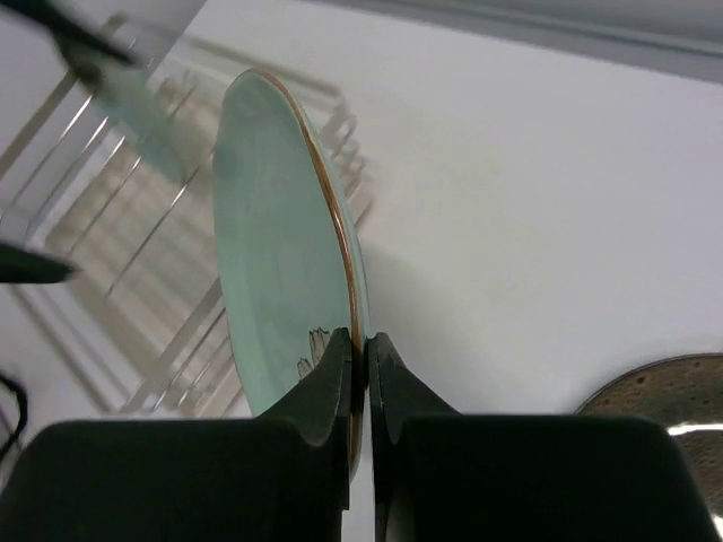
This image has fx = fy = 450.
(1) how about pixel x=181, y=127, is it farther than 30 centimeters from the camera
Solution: Yep.
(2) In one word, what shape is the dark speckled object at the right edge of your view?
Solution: Round
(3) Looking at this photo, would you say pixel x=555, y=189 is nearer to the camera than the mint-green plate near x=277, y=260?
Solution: Nope.
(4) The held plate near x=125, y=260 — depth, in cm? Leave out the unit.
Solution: 54.6
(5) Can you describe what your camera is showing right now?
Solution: My black gripper is holding a pale mint-green plate with a brown rim by its edge above a white surface, with a dish rack behind it and part of a dark round object at the right.
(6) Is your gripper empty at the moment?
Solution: No, it's holding something.
